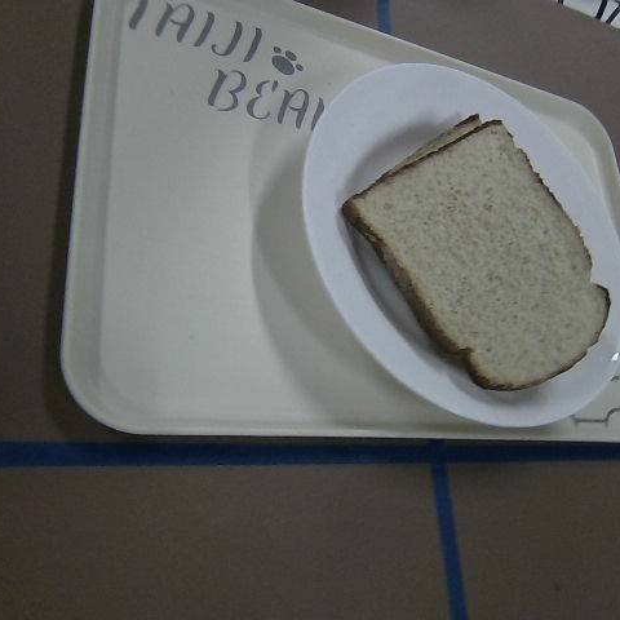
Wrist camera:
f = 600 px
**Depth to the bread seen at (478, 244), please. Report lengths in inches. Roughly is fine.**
13

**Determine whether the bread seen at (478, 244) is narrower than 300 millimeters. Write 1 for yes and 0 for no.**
1

